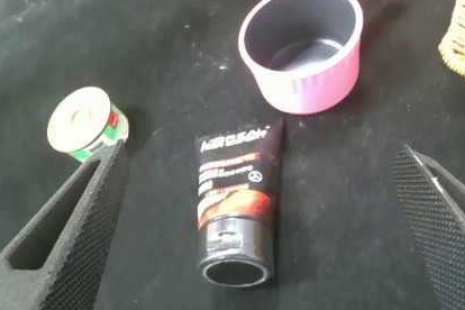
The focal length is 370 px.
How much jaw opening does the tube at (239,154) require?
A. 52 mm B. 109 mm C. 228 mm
A

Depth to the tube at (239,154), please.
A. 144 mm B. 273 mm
B

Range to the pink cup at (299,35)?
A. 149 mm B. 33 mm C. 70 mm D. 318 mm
D

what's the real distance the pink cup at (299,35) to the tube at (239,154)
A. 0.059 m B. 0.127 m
B

